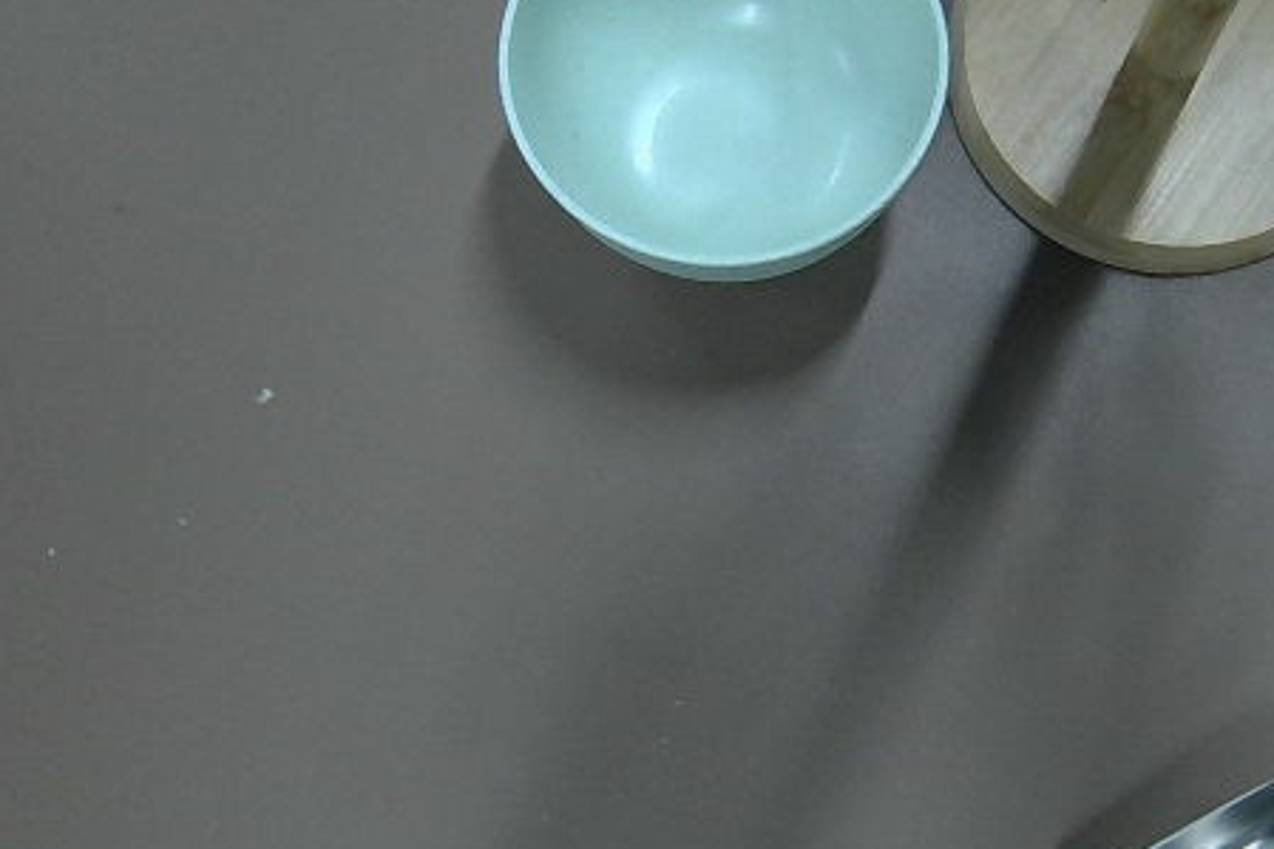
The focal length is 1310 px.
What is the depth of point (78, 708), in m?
0.414
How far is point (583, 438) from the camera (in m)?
0.430
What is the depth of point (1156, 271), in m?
0.438
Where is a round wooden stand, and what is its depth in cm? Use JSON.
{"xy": [1176, 58], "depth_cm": 42.6}
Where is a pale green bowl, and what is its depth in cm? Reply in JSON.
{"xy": [722, 58], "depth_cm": 44.0}
